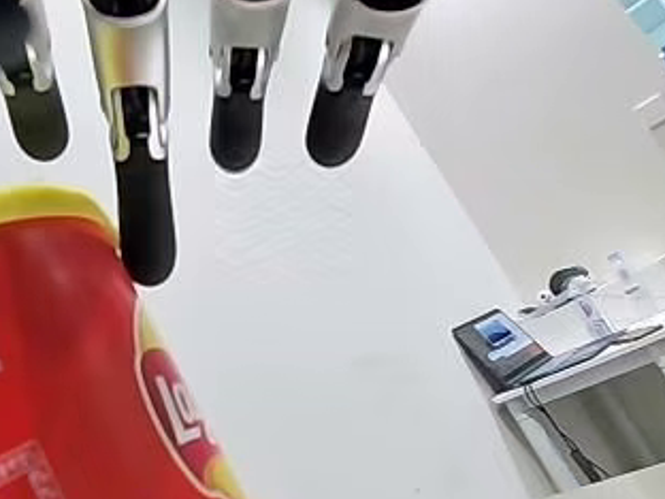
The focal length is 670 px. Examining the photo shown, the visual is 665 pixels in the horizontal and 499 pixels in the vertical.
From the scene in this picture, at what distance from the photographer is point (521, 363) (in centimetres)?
189.9

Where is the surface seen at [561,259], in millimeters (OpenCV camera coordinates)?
(647, 33, 2170)

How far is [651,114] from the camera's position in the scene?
2.087m

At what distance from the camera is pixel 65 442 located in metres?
0.094

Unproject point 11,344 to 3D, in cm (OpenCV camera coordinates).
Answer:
(-4.9, 1.5, 9.6)

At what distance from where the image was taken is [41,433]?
9.3 cm

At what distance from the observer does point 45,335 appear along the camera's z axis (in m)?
0.098

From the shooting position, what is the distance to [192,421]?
110mm

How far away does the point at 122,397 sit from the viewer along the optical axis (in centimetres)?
10.0

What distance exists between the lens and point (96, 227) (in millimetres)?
114

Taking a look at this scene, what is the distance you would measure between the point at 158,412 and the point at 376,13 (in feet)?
0.261

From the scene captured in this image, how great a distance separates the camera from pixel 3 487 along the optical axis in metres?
0.089

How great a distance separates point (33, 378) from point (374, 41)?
3.50 inches

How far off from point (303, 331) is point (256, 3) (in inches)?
47.79

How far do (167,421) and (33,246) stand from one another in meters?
0.036

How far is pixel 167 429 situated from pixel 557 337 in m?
1.993

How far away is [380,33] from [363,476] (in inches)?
48.30

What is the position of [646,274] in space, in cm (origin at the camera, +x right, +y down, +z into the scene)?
(80.4, 7.0, 200.9)
